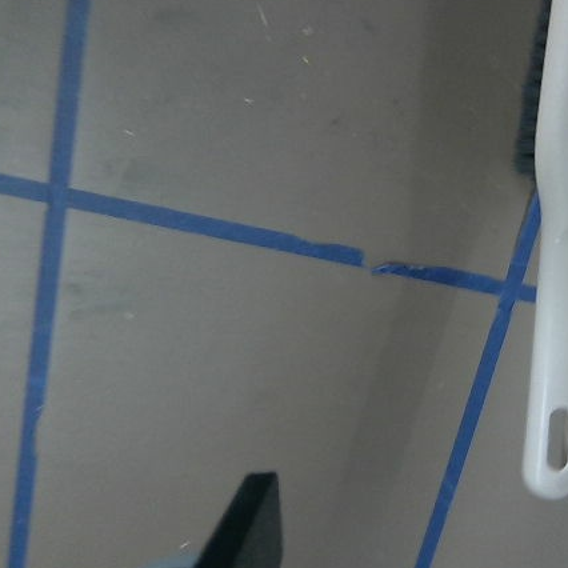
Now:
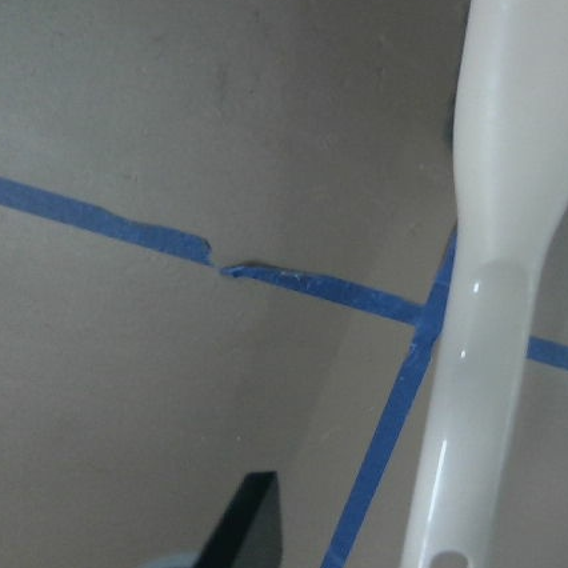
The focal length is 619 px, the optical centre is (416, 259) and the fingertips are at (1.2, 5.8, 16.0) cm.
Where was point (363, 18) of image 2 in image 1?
[459, 98]
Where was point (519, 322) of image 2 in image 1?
out of view
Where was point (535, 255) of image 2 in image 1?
out of view
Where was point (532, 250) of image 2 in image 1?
out of view
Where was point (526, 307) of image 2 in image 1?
out of view
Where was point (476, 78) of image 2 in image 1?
[549, 118]
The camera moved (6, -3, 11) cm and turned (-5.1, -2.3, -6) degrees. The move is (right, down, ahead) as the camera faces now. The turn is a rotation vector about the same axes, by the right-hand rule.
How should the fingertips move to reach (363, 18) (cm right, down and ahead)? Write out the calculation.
Same point in image 1: (459, 98)
Lens distortion: small
With the camera's turn undone = (459, 98) rotated by (5.1, 2.3, 6) degrees = (506, 44)
Disparity in x = 506 - 363 = 143 px
Pixels from centre = 506 - 416 = 90 px
Depth = (focal length * move right - pixels from centre * move ahead) / disparity = (619 * 6 - 90 * 11) / 143 = (3714 - 990) / 143 = 2724 / 143 = 19.0 cm
Right of the camera = (x - centre x) * depth / focal length = (363 - 416) * 19.0 / 619 = -1.6 cm
Down from the camera = (y - centre y) * depth / focal length = (18 - 259) * 19.0 / 619 = -7.4 cm
From the fingertips = (right, down, depth) - fingertips = (-1.6, -7.4, 19.0) - (1.2, 5.8, 16.0) = (-2.8, -13.2, 3.0) cm
If I closed now, would that point be between the fingertips? no
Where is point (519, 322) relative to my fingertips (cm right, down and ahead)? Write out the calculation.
Same point in image 1: out of view, so can't triangulate
Estimated depth: about 20.1 cm
Right of the camera = (x - centre x) * depth / focal length = (519 - 416) * 20.1 / 619 = 3.3 cm
Down from the camera = (y - centre y) * depth / focal length = (322 - 259) * 20.1 / 619 = 2.0 cm
From the fingertips = (right, down, depth) - fingertips = (3.3, 2.0, 20.1) - (1.2, 5.8, 16.0) = (2.1, -3.8, 4.1) cm
If I closed now, would that point be between the fingertips? no
